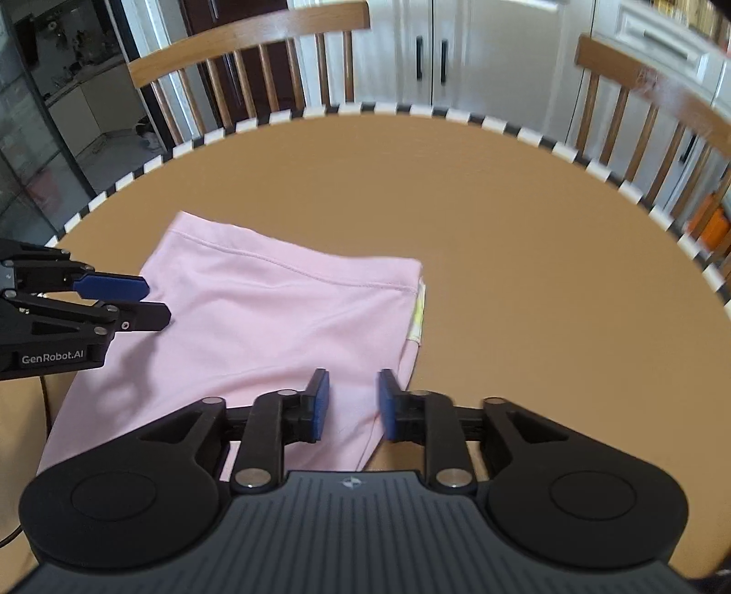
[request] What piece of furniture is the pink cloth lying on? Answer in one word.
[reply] Table
[request] Which of point (395, 132) or the garment located at (274, 320) is the shorter distance from the camera?
[reply] the garment located at (274, 320)
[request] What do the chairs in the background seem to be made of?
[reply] The chairs seem to be made of wood.
[request] depth of point (260, 138)
[reply] 347 millimetres
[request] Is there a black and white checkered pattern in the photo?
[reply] Yes, there is a black and white checkered pattern along a curved edge.
[request] Determine whether point (434, 149) is located at a distance greater than 700 millimetres from the camera. True or false?
[reply] false
[request] How far away does point (179, 384) sit from the point where this was shot?
[reply] 175 millimetres
